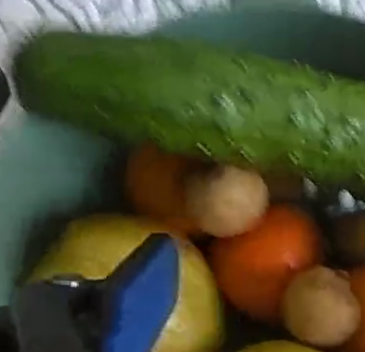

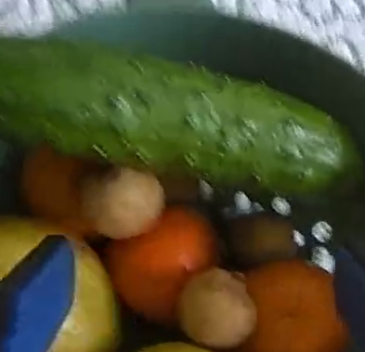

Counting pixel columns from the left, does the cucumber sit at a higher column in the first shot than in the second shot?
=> Yes.
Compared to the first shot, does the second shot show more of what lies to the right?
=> Yes.
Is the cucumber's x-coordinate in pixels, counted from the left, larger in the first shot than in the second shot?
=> Yes.
